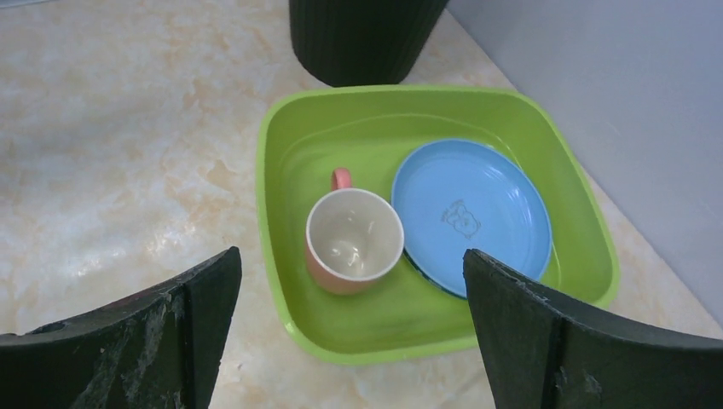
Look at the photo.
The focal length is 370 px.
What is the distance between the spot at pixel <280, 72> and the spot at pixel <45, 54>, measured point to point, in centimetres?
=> 27.4 centimetres
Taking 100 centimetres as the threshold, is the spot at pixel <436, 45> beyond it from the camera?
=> no
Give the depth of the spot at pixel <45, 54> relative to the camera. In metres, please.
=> 0.434 metres
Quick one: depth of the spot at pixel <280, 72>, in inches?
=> 19.5 inches
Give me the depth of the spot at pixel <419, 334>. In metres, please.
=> 0.375 metres
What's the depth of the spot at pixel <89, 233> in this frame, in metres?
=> 0.362 metres
